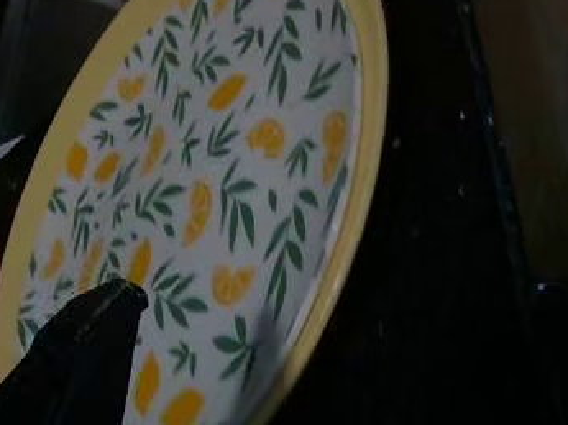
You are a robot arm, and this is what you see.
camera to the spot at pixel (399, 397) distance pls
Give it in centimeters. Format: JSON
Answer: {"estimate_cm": 14.4}
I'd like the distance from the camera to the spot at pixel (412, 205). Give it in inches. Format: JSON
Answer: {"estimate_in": 6.2}
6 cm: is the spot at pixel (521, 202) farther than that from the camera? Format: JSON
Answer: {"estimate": true}
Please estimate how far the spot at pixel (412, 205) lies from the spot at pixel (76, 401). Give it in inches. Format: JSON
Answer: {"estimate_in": 3.8}
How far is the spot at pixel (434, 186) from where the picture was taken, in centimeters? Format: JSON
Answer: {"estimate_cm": 15.5}
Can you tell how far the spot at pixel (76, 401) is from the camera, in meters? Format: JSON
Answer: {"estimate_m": 0.082}
